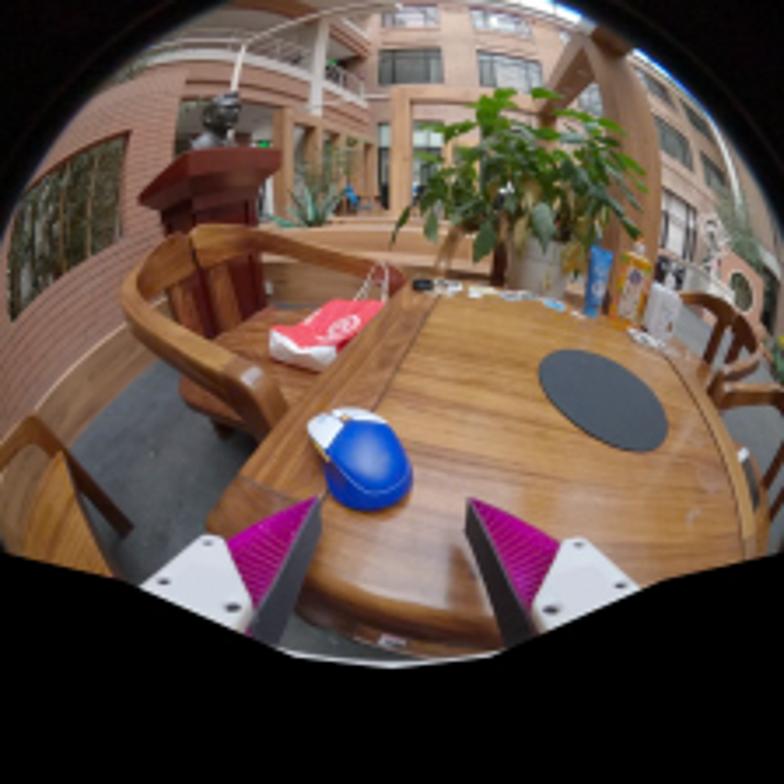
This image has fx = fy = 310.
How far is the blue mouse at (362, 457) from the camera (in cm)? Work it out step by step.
True size ≈ 6.1 cm
Opposite edges: (325, 471), (400, 444)
Size in pixels = √((400 − 325)² + (471 − 444)²) = 80 px
Distance from the camera = focal length × true size ÷ size in pixels = 310 × 6.1 ÷ 80 = 23.6 cm
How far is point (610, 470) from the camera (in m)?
0.238
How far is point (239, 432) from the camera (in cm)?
103.7
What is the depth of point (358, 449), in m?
0.221
